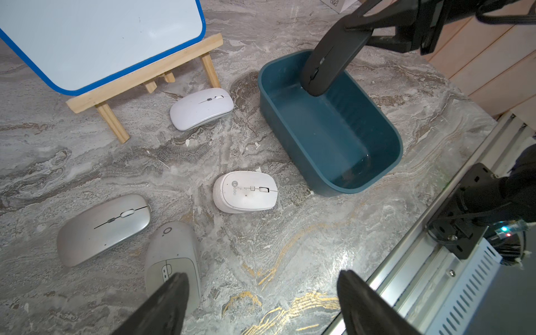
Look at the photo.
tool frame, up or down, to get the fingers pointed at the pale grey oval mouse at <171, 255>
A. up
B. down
B
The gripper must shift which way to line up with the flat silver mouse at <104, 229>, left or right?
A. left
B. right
A
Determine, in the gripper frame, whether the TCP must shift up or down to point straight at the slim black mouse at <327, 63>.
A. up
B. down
A
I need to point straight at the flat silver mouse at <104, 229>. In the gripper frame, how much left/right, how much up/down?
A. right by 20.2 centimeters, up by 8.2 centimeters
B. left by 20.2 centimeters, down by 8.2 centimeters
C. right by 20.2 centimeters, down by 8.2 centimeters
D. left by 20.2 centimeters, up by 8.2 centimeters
B
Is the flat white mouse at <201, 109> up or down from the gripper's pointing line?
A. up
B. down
A
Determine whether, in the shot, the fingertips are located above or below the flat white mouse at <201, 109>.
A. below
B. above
A
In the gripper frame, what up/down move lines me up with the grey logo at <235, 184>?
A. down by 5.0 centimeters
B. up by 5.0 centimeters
A
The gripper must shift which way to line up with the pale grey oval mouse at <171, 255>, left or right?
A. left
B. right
A
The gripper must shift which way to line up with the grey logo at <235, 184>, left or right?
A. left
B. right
A
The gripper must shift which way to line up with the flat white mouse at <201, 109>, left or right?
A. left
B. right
A
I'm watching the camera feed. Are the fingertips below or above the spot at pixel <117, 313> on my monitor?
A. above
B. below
A
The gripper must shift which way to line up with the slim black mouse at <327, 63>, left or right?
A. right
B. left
A
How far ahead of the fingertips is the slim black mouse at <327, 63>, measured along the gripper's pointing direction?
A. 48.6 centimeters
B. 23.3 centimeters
B
